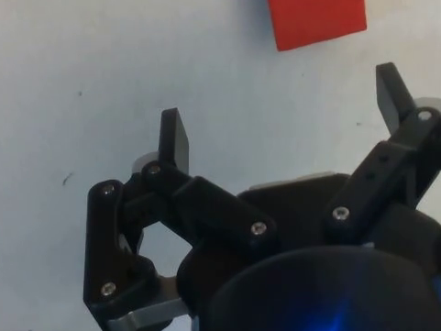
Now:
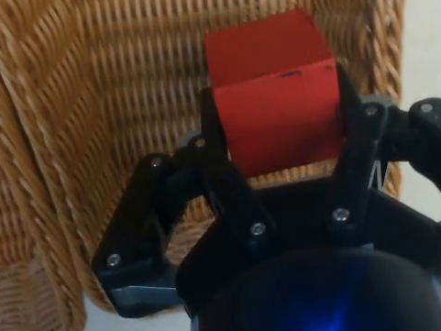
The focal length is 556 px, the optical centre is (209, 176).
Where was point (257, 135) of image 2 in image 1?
out of view
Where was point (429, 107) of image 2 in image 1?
moved
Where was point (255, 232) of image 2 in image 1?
moved
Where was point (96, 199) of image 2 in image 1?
out of view
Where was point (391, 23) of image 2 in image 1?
out of view
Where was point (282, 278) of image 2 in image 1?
on the gripper
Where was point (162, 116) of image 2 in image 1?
out of view
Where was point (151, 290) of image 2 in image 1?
moved
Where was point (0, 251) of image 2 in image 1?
out of view
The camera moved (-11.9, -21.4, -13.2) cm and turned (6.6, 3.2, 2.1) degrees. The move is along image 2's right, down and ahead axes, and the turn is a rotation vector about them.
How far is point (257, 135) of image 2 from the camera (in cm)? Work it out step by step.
Same point in image 1: out of view, so can't triangulate
Depth by eye ≈ 20.8 cm
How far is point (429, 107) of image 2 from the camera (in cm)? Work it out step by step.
Same point in image 1: it moved, so can't triangulate
Depth by eye ≈ 18.2 cm
